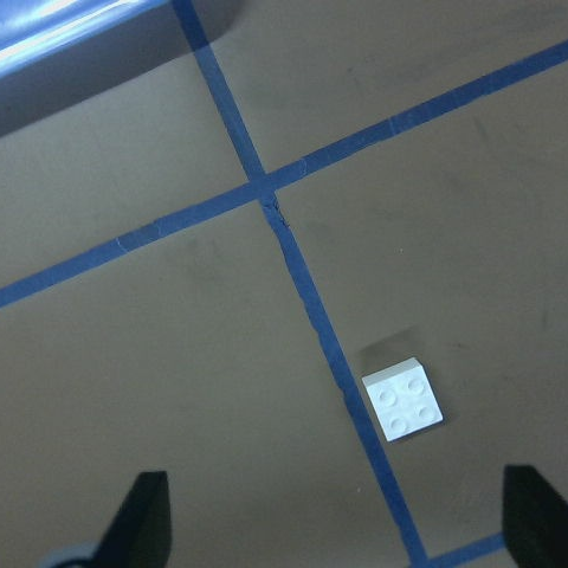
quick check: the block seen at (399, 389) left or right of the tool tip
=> Right.
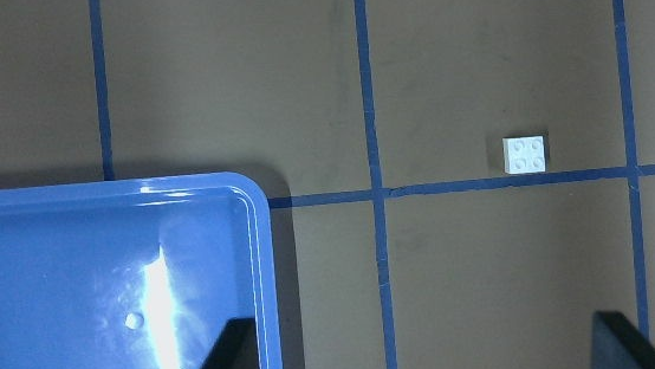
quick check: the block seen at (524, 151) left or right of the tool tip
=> Right.
